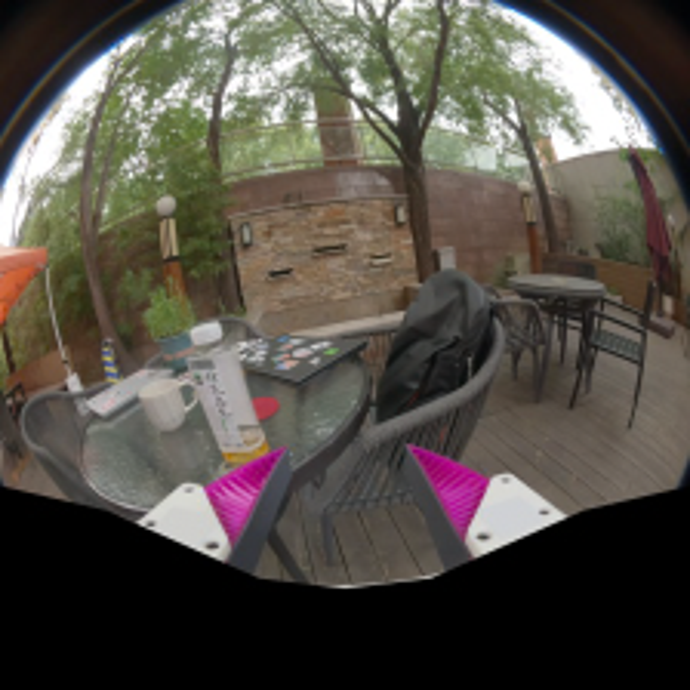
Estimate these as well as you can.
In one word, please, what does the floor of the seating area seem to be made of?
Wood
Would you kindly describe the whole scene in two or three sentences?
A fisheye view looks over a patio where a round table holds a mug, a bottle, a potted plant and a dark laptop-like item covered in stickers. Beside it is a woven chair with a black bag on it, and another table with chairs stands further back on the right. Behind them are a stone-faced wall, leafy trees and a pale sky, while two pink gripper fingers show at the bottom.
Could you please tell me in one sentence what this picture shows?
It shows an outdoor patio with tables and chairs, a black bag resting on one chair, and trees behind, seen from just behind a gripper with bright pink fingers.
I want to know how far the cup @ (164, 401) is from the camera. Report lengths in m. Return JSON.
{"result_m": 0.39}
